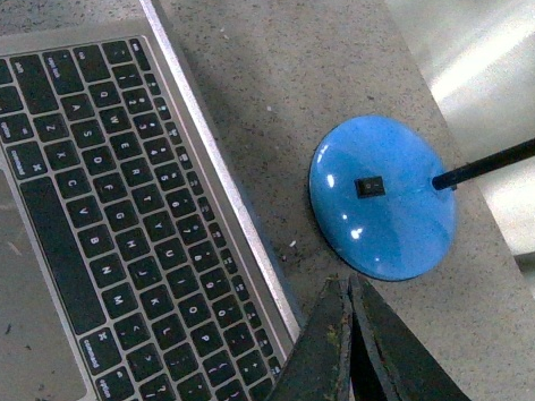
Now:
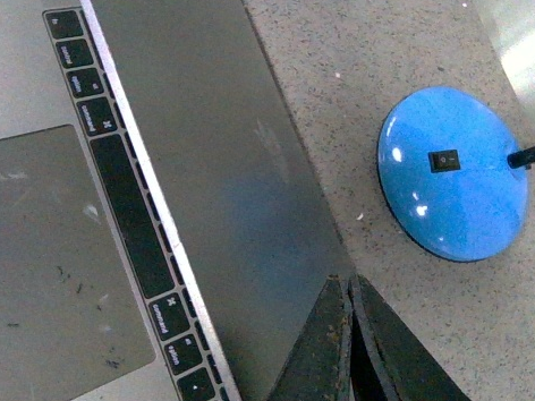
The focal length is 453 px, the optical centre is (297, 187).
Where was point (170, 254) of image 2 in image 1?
[102, 289]
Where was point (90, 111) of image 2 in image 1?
[19, 155]
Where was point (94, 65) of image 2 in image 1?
[24, 110]
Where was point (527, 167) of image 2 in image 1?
[453, 187]
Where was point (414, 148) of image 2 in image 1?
[346, 175]
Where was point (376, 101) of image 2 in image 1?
[308, 131]
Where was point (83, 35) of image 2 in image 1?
[13, 82]
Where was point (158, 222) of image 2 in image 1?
[89, 259]
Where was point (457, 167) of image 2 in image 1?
[382, 192]
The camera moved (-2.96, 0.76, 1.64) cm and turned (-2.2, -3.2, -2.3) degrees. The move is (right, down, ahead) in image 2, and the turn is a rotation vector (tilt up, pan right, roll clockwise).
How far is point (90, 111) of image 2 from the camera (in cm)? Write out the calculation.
Match in image 1: (19, 155)
Lens distortion: small
Corrected for the turn = (19, 155) rotated by (2.2, 3.2, 2.3) degrees = (54, 128)
Shift in x = 54 - 90 = -36 px
Pixels from centre = 54 - 297 = -243 px
Depth = (focal length * move right - pixels from centre * move ahead) / shift = (453 * (-2.96) - (-243) * 1.64) / (-36) = (-1340.88 - (-398.52)) / (-36) = -942.36 / (-36) = 26.2 cm
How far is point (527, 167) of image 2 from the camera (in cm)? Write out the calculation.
Match in image 1: (453, 187)
Lens distortion: small
Corrected for the turn = (453, 187) rotated by (2.2, 3.2, 2.3) degrees = (482, 176)
Shift in x = 482 - 527 = -45 px
Pixels from centre = 482 - 297 = 185 px
Depth = (focal length * move right - pixels from centre * move ahead) / shift = (453 * (-2.96) - 185 * 1.64) / (-45) = (-1340.88 - 303.4) / (-45) = -1644.28 / (-45) = 36.5 cm
